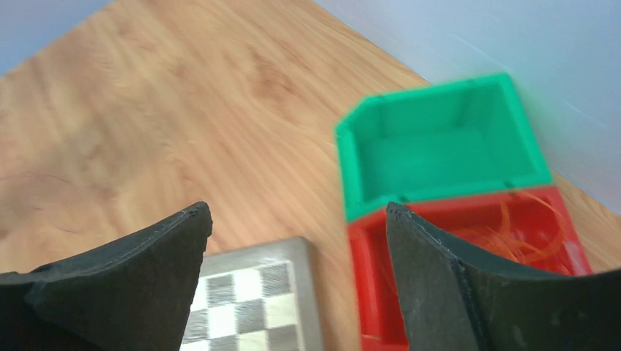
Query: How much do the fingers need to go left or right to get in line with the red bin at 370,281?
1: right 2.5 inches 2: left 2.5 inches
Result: 1: right 2.5 inches
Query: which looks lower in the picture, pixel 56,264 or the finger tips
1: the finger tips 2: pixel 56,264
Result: 2: pixel 56,264
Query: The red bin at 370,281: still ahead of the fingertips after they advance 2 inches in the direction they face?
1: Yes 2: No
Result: 2: No
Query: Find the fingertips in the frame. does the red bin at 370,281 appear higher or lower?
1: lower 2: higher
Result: 1: lower
